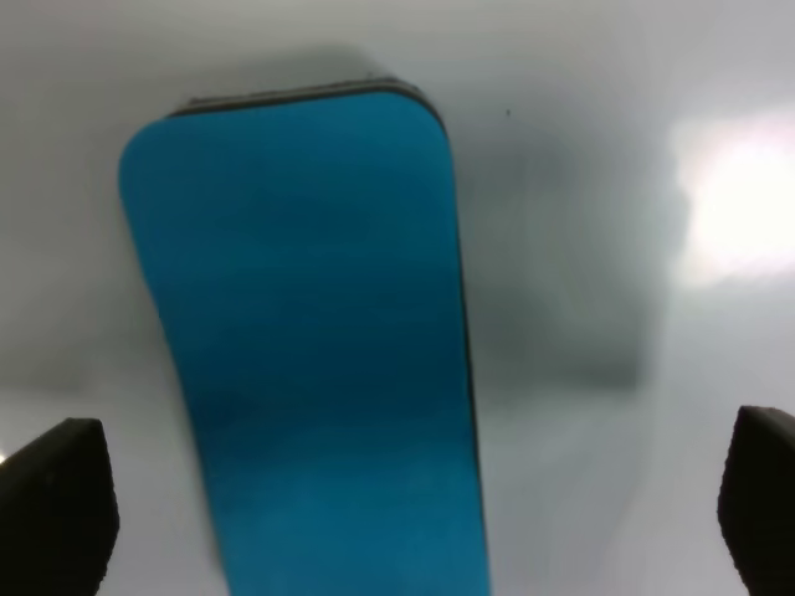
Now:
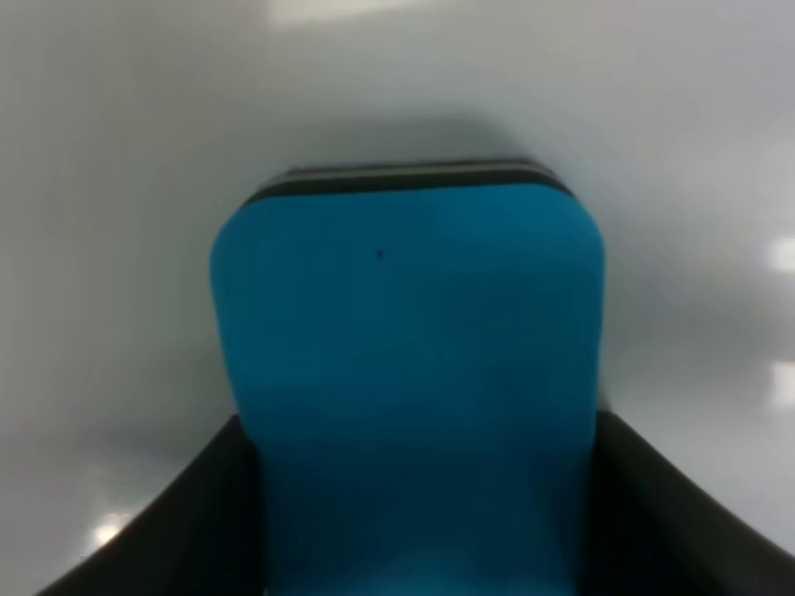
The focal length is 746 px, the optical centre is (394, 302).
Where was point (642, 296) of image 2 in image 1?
out of view
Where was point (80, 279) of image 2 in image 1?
out of view
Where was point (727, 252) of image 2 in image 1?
out of view
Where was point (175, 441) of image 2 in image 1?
out of view
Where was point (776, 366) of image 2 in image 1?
out of view
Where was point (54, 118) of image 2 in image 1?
out of view
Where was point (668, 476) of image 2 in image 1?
moved
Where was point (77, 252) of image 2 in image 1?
out of view
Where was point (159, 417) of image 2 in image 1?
out of view
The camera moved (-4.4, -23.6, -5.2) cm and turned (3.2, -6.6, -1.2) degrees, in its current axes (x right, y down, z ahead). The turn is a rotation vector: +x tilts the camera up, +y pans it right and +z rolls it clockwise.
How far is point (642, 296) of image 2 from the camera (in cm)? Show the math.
Match in image 1: out of view, so can't triangulate
Depth ≈ 12.0 cm
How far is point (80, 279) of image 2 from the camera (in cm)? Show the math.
Match in image 1: out of view, so can't triangulate
Depth ≈ 13.2 cm
